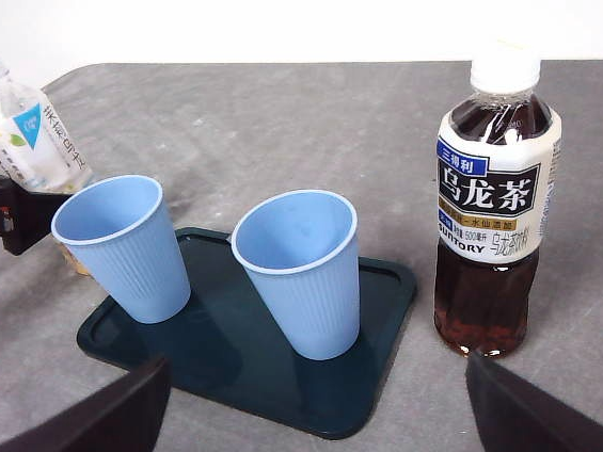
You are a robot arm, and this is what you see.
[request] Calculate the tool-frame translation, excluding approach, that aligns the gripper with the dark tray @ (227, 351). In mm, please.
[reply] To center the dark tray @ (227, 351) on the tool axis, the gripper moves 71 mm left and 136 mm down.
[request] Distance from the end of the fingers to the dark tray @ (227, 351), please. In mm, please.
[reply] The gap from the gripper tips to the dark tray @ (227, 351) is around 269 mm.
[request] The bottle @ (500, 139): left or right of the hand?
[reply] To reach the bottle @ (500, 139), the hand has to go right.
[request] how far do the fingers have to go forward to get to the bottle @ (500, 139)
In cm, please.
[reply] The fingertips would come level with the bottle @ (500, 139) after a forward move of 11.9 cm.
